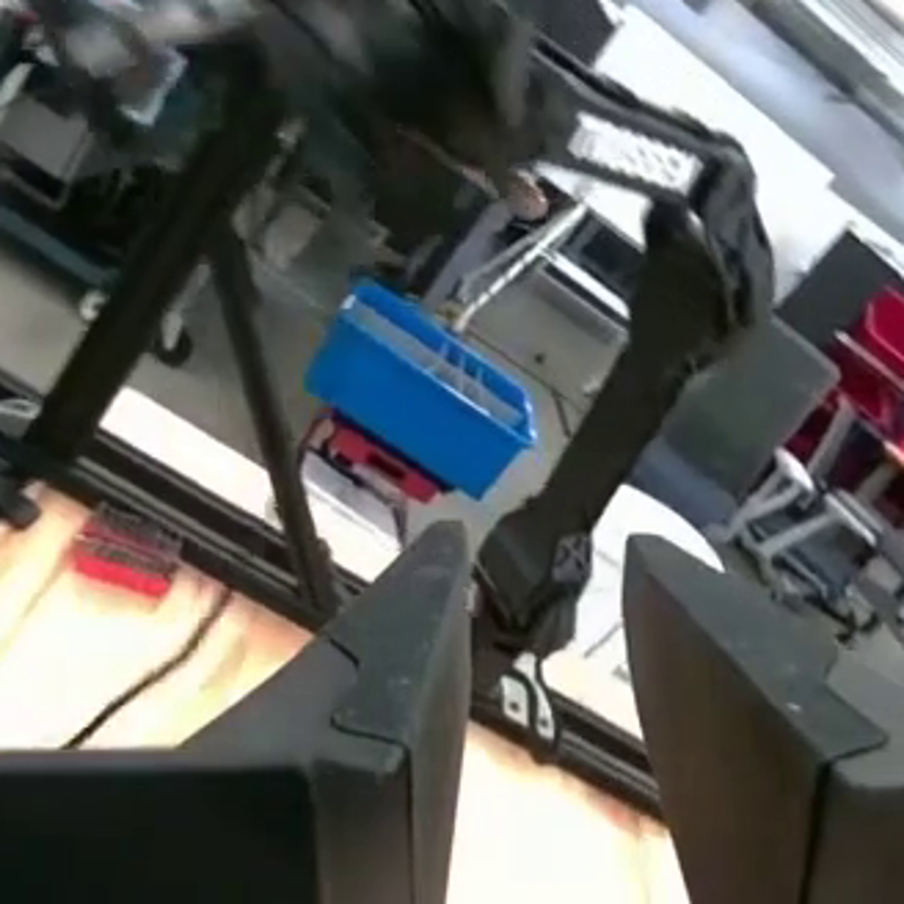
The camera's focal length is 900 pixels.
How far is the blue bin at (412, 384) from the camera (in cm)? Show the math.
Real size ≈ 52.4 cm
Opposite edges: (330, 326), (515, 456)
Apparent size = √((515 - 330)² + (456 - 326)²) = 226 px
Distance = focal length × real size / apparent size = 900 × 52.4 / 226 = 208.7 cm
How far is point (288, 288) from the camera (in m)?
2.634
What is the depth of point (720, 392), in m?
3.054
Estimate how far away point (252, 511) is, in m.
0.732
